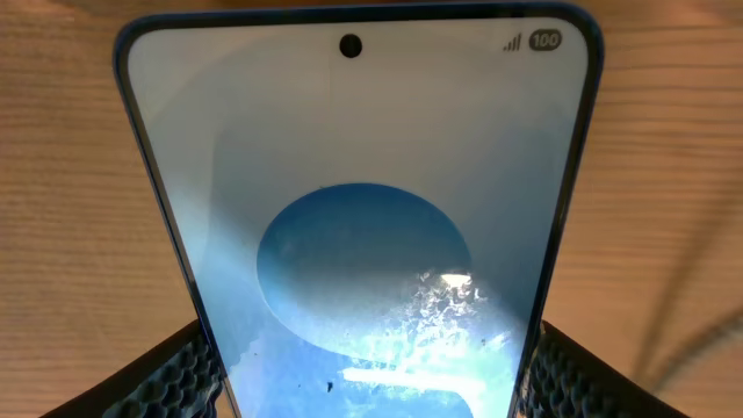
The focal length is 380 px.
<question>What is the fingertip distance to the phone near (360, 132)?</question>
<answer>55 millimetres</answer>
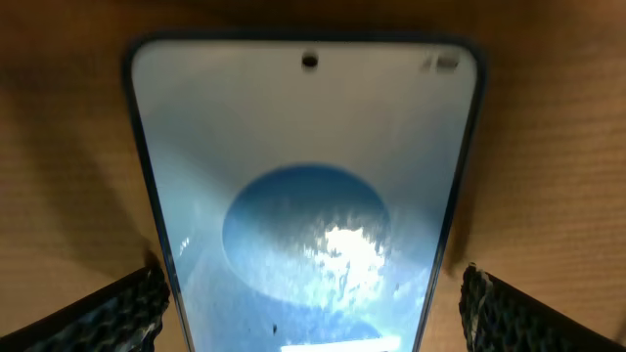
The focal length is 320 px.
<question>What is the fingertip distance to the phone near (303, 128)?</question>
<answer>49 millimetres</answer>
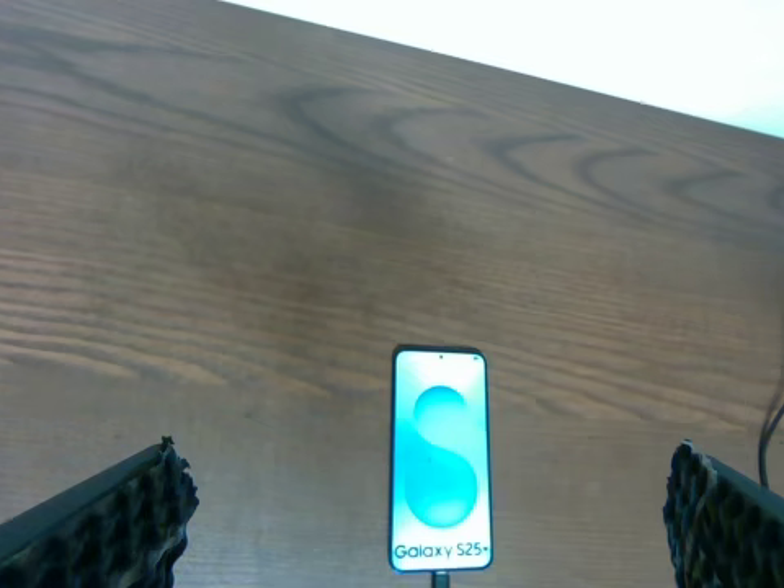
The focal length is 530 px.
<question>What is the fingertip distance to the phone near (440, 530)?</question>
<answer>316 millimetres</answer>
